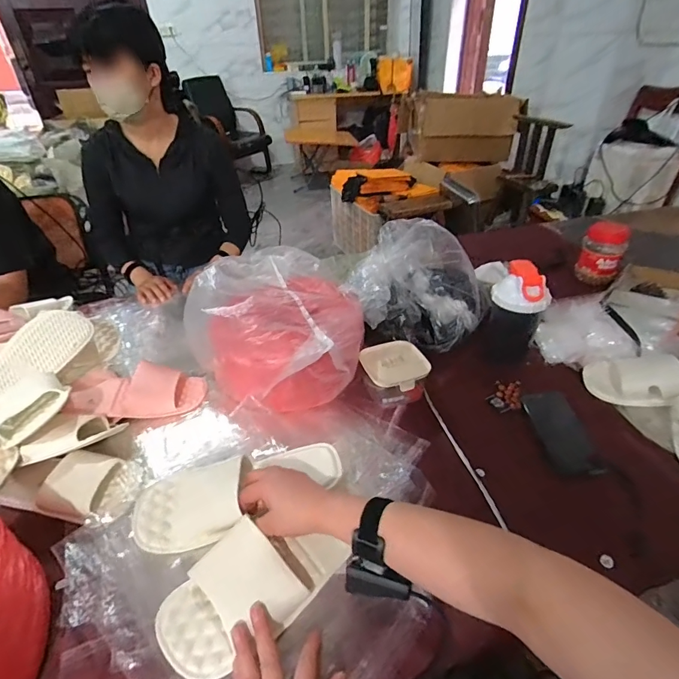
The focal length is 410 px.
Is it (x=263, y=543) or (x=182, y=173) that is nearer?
(x=263, y=543)

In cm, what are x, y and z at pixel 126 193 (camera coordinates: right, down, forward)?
(-64.7, -44.5, 124.9)

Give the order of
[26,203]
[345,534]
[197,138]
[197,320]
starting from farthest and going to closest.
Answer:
[26,203]
[197,138]
[197,320]
[345,534]

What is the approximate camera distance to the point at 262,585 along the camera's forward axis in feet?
1.51

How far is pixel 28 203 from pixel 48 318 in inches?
38.77

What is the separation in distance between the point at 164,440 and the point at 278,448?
0.617 ft

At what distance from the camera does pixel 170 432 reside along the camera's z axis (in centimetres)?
67.5

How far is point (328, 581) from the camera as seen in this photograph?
48.9 cm

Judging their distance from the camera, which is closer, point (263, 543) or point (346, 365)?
point (263, 543)

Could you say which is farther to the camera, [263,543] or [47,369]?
[47,369]

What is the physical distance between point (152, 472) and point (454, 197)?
7.994ft

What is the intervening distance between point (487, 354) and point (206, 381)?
573 mm

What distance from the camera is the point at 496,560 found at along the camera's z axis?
34.0 cm

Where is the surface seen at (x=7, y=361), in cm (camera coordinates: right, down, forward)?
(-57.6, 3.8, 71.2)

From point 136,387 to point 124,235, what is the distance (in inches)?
31.23

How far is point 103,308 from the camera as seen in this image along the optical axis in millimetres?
1111

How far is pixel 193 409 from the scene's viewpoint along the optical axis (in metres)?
0.73

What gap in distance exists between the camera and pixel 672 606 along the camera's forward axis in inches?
43.71

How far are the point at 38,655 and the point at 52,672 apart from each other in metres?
0.03

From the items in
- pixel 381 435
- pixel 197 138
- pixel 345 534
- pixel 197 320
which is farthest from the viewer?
pixel 197 138

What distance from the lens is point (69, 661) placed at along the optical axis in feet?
1.47

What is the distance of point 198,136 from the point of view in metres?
1.23

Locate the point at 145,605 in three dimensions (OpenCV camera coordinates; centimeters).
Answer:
(-22.8, 31.4, 48.4)
